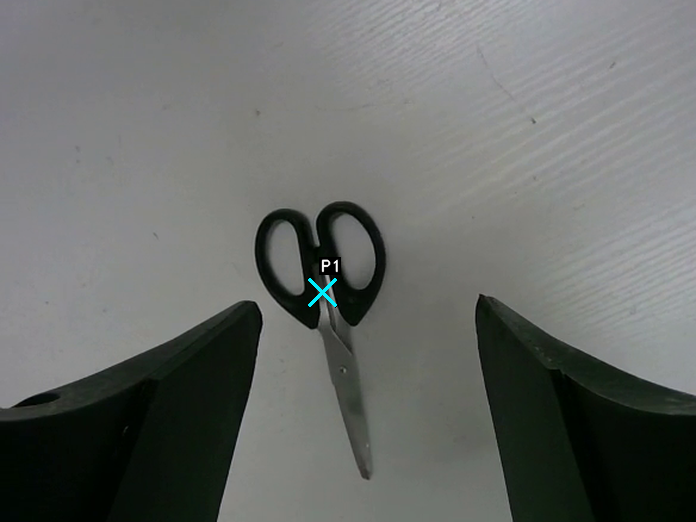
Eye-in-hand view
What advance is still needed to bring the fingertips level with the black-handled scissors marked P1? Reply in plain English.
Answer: Roughly 5.2 cm ahead of the tips.
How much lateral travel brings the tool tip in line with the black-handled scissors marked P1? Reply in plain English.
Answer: About 2.5 cm to the left.
